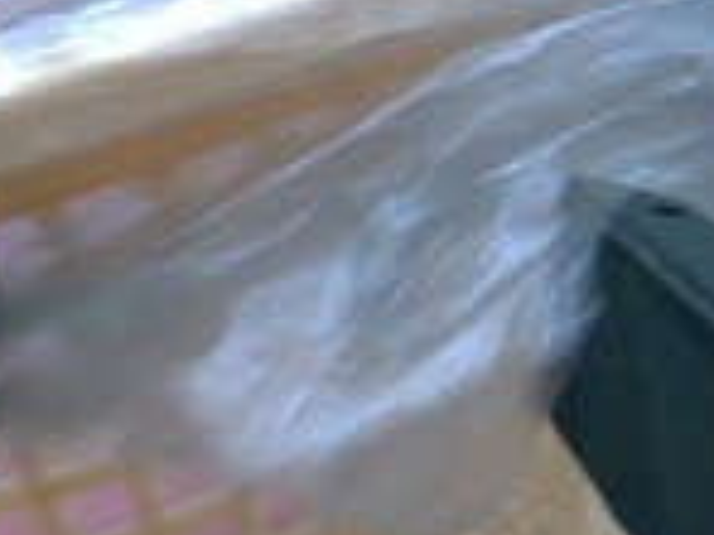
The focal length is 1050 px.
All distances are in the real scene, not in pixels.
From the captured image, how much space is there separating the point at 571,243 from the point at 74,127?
4.8 cm

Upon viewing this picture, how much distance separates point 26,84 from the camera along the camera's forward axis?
9.2 cm

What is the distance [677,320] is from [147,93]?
49mm

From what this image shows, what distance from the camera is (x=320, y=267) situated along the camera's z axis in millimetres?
103

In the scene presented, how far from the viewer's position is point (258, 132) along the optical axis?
0.102 m

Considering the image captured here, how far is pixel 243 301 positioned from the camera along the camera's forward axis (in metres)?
0.102

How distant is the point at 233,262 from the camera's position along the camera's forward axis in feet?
0.334

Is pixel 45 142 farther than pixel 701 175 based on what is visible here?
No

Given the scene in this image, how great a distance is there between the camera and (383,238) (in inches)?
4.07

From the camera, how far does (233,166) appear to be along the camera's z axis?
10.2 centimetres

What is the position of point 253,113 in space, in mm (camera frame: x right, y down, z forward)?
(-10, -15, 100)

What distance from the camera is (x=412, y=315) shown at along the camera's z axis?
10.3 centimetres

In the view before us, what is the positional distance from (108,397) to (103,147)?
0.025 meters

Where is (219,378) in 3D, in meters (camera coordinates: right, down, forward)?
(-0.014, 0.011, 0.102)

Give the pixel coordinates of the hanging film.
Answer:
(369,315)

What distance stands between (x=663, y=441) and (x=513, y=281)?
2.0 centimetres
